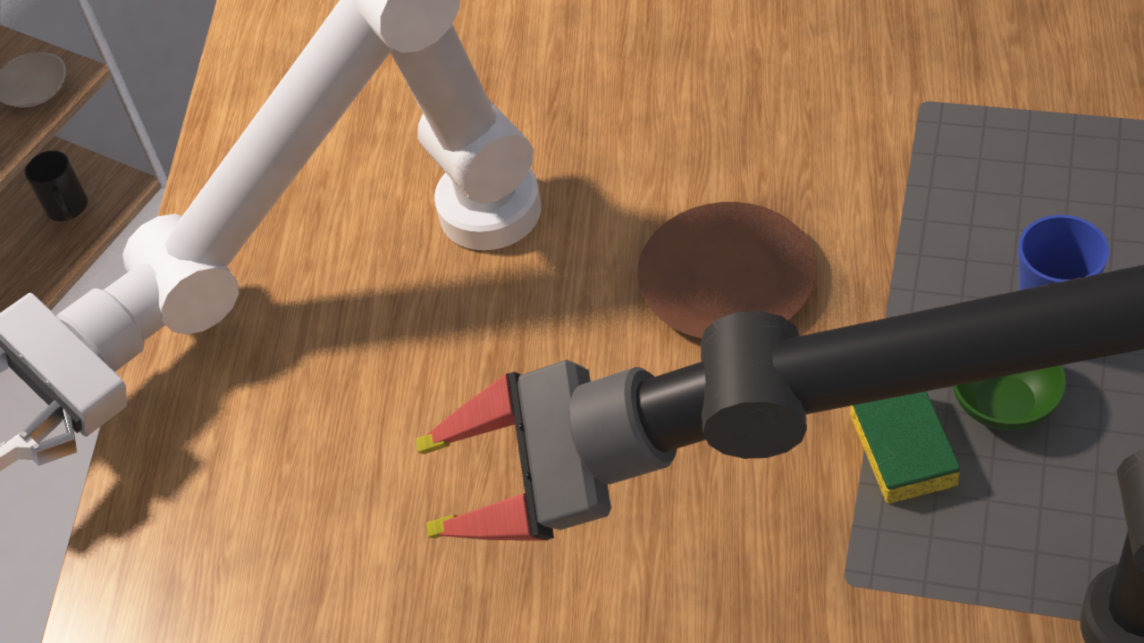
Give me the range from the camera to the spot at (x=456, y=116). Reply in plain English.
Answer:
In this image, the depth of the spot at (x=456, y=116) is roughly 4.9ft.
How far back from the lens is the plate @ (x=725, y=265)? Reply in plain English.
Answer:
The plate @ (x=725, y=265) lies at roughly 5.2ft from the camera.
Judging from the image, how far is the plate @ (x=725, y=265) from the spot at (x=561, y=159)? Reply in plain English.
Answer:
The plate @ (x=725, y=265) and the spot at (x=561, y=159) are 0.7ft apart.
What's the length of the vector from the spot at (x=504, y=165) to the sponge @ (x=905, y=446)? Reply in plain English.
Answer:
A straight line from the spot at (x=504, y=165) to the sponge @ (x=905, y=446) would be 1.4ft long.
How far off is the spot at (x=408, y=93) from the spot at (x=503, y=69)? Reply in plain English.
Answer:
The vector from the spot at (x=503, y=69) to the spot at (x=408, y=93) has a length of 0.3ft.
how far apart the spot at (x=752, y=291) and the spot at (x=456, y=116)
Reply in plain English.
Answer:
The 3D distance between the spot at (x=752, y=291) and the spot at (x=456, y=116) comes to 1.0ft.
Which one is farther, camera-wise: the spot at (x=876, y=175) or the sponge @ (x=905, y=446)? Reply in plain English.
Answer:
Of the spot at (x=876, y=175) and the sponge @ (x=905, y=446), the more remote from the camera is the spot at (x=876, y=175).
Please tell me the depth of the spot at (x=503, y=69) as seen from the camera. Reply in plain English.
Answer:
Along the camera's viewing axis, the spot at (x=503, y=69) is 5.8ft out.
